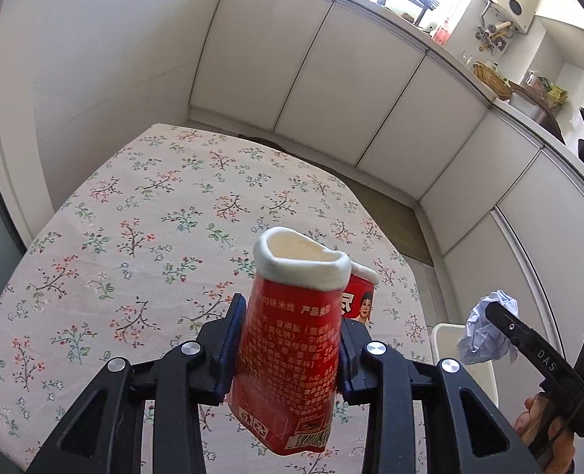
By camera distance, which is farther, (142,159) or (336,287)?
(142,159)

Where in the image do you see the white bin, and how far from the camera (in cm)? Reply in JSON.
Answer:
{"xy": [449, 336], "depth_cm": 41.6}

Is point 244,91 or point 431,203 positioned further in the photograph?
point 431,203

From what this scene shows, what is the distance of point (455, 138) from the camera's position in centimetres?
91.5

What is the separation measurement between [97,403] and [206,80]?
1097 millimetres

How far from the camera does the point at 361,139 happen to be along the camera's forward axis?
39.38 inches

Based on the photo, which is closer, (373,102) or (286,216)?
(286,216)

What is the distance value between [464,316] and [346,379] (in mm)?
908

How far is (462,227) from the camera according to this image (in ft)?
2.79

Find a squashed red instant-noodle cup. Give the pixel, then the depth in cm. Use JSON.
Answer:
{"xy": [298, 275], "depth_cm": 7.0}

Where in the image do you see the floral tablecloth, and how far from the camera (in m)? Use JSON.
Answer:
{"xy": [142, 217], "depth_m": 0.300}

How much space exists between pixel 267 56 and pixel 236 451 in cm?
107.3

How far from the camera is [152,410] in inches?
6.45

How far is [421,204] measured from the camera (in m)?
1.16

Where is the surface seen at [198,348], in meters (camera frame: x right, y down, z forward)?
(-0.031, 0.038, 0.075)

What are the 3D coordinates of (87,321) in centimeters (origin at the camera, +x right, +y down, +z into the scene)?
(-21.4, 8.8, 19.0)

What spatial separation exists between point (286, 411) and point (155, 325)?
0.691ft

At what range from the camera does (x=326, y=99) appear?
88.8 centimetres

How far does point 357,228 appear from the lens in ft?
1.56

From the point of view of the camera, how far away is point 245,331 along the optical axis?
0.08 m
